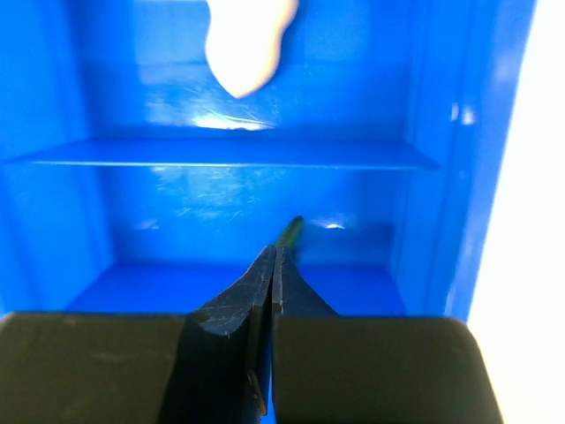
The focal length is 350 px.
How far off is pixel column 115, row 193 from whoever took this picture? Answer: 20.8 centimeters
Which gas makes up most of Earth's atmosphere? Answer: Nitrogen
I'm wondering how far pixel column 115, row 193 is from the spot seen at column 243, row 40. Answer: 12.0 centimeters
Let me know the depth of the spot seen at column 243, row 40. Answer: 15.4 centimeters
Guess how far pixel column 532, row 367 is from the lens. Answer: 23.8 centimeters
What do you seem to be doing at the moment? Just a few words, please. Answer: Reaching toward a blue shelf unit
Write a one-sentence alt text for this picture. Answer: Dark gripper fingers point toward a glossy blue shelf unit with a pale object above the shelf and a dark green one below.
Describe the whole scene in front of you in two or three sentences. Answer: My dark gripper fingers are at the bottom of the view, pointing toward a shiny blue unit with a horizontal shelf. A pale, pointed object is visible above the shelf, and a dark green object is partly hidden behind my fingertips below it. The area to the right of the unit is bright white.
